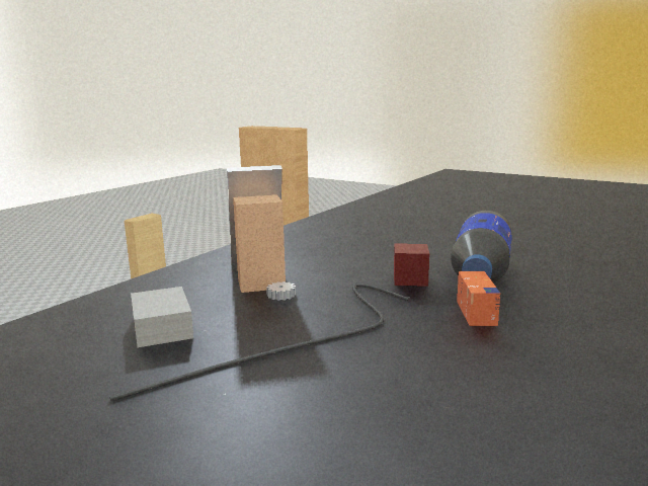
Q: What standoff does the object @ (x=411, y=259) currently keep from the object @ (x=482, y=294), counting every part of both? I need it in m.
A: 0.05 m
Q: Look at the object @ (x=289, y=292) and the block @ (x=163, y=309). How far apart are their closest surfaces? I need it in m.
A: 0.09 m
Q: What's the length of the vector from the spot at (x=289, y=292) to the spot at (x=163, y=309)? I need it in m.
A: 0.14 m
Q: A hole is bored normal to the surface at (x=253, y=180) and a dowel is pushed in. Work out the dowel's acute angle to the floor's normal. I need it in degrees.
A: 72 deg
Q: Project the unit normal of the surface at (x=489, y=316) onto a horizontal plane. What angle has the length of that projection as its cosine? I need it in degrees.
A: 0 deg
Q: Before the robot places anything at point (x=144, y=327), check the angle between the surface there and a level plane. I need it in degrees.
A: 90 deg
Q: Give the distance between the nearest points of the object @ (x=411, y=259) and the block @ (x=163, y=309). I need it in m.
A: 0.23 m
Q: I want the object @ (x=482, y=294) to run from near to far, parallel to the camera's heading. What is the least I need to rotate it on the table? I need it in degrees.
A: 2 deg
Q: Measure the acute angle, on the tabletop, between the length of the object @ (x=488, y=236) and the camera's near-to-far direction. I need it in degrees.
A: 19 deg
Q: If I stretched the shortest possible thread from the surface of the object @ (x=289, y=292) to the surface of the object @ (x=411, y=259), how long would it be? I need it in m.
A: 0.11 m
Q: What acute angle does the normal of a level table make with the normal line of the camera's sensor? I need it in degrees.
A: 74 deg
